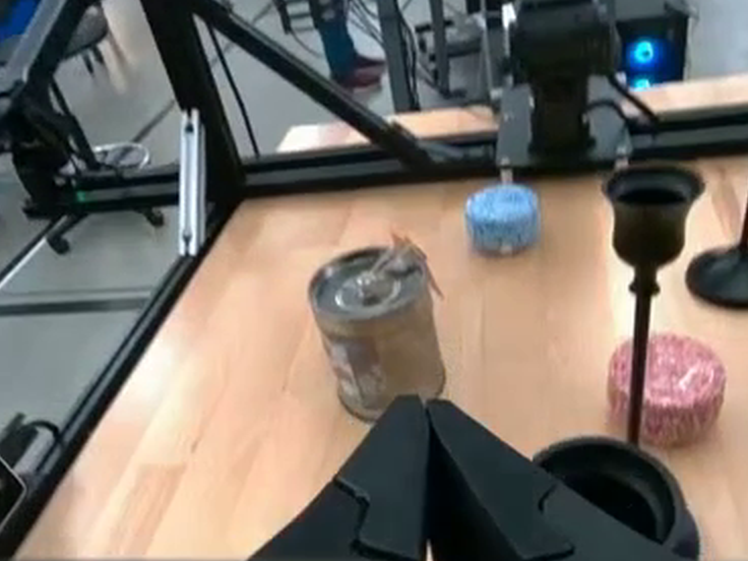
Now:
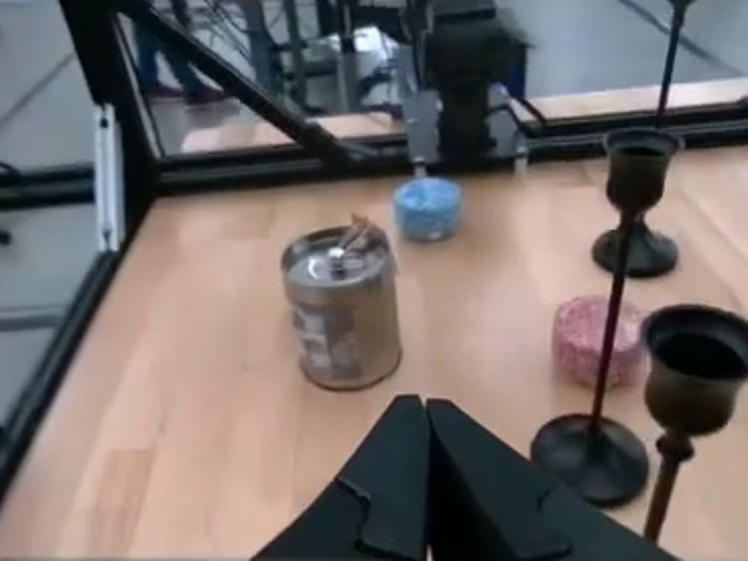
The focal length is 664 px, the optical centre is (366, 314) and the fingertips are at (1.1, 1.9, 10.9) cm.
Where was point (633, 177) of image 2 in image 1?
[641, 231]
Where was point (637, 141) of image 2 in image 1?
[649, 181]
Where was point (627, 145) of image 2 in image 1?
[634, 187]
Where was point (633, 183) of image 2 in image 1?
[641, 238]
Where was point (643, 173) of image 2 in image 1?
[653, 226]
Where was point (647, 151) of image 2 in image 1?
[662, 196]
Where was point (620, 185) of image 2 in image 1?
[626, 239]
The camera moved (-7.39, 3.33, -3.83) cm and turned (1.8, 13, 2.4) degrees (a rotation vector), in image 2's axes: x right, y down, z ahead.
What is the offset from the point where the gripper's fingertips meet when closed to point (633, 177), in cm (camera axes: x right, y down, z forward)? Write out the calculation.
Match in image 1: (641, 231)
Lens distortion: small
With the camera's turn undone = (641, 231) rotated by (-1.8, -13, -2.4) degrees = (474, 249)
Disparity in x = 474 - 633 = -159 px
Pixels from centre = 474 - 366 = 108 px
Depth = (focal length × move right - pixels from centre × move ahead) / disparity = (664 × (-7.39) - 108 × (-3.83)) / (-159) = (-4906.96 - (-413.64)) / (-159) = -4493.32 / (-159) = 28.3 cm
Right of the camera = (x - centre x) × depth / focal length = (633 - 366) × 28.3 / 664 = 11.4 cm
Down from the camera = (y - centre y) × depth / focal length = (177 - 314) × 28.3 / 664 = -5.8 cm
Offset = (right, down, depth) - fingertips = (11.4, -5.8, 28.3) - (1.1, 1.9, 10.9) = (10.3, -7.7, 17.4) cm
Is that point where the fingertips would close? no
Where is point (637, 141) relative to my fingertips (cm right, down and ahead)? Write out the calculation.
Match in image 1: (649, 181)
Lens distortion: small
With the camera's turn undone = (649, 181) rotated by (-1.8, -13, -2.4) degrees = (478, 203)
Disparity in x = 478 - 637 = -159 px
Pixels from centre = 478 - 366 = 112 px
Depth = (focal length × move right - pixels from centre × move ahead) / disparity = (664 × (-7.39) - 112 × (-3.83)) / (-159) = (-4906.96 - (-428.96)) / (-159) = -4478 / (-159) = 28.2 cm
Right of the camera = (x - centre x) × depth / focal length = (637 - 366) × 28.2 / 664 = 11.5 cm
Down from the camera = (y - centre y) × depth / focal length = (141 - 314) × 28.2 / 664 = -7.3 cm
Offset = (right, down, depth) - fingertips = (11.5, -7.3, 28.2) - (1.1, 1.9, 10.9) = (10.4, -9.2, 17.3) cm
Is that point where the fingertips would close? no
